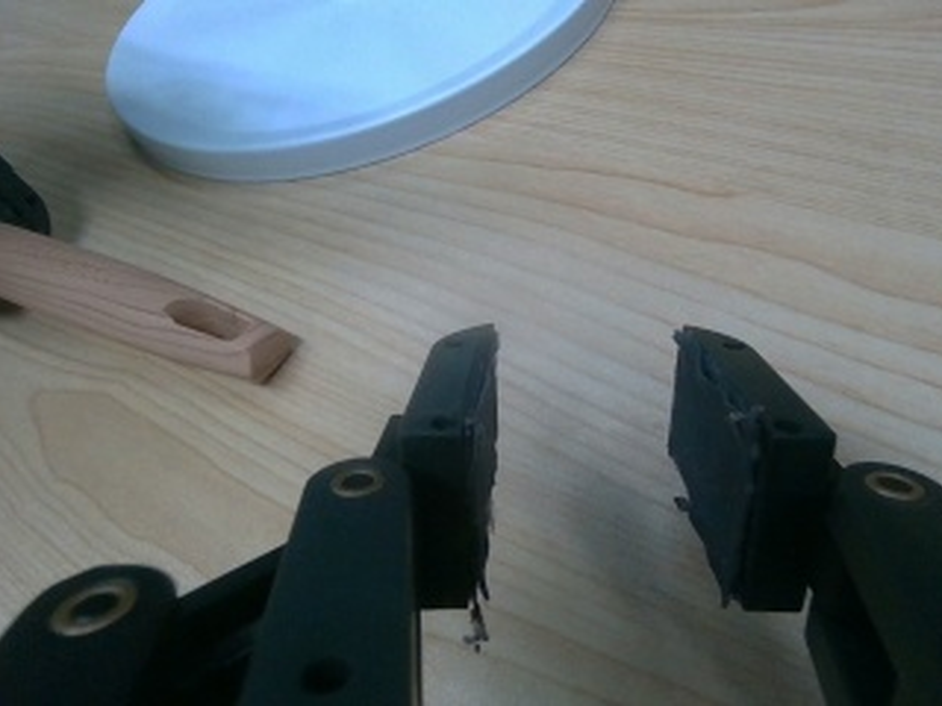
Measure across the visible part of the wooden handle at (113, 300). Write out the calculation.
Physical size ≈ 1.9 cm
Endpoints: (102, 334), (126, 265)
Apparent size = √((126 − 102)² + (334 − 265)²) = 73 px
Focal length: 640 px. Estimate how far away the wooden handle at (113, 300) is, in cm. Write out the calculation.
Distance = focal length × physical size / apparent size = 640 × 1.9 / 73 = 16.7 cm
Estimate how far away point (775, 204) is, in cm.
16.0
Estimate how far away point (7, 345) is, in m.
0.19
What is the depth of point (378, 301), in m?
0.17
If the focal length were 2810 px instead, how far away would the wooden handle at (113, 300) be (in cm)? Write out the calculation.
Distance = focal length × physical size / apparent size = 2810 × 1.9 / 73 = 73.1 cm
